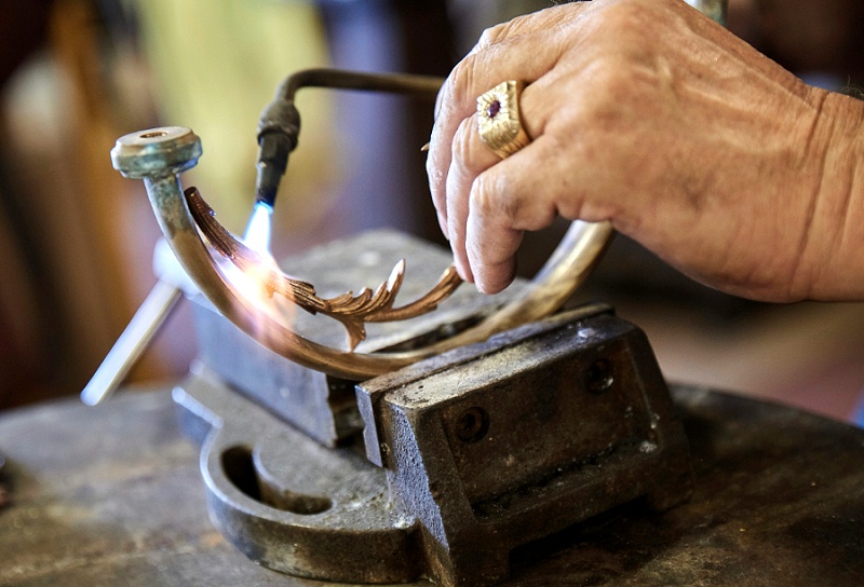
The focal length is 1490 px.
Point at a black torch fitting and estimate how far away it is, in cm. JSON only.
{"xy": [275, 147], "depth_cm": 63.3}
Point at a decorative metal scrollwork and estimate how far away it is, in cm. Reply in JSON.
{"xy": [307, 291], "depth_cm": 60.1}
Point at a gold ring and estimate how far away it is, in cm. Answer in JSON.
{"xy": [501, 119], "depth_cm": 57.5}
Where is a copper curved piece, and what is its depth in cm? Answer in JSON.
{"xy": [271, 329], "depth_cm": 59.0}
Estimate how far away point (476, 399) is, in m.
0.584
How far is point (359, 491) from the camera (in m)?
0.617
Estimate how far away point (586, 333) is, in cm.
62.5
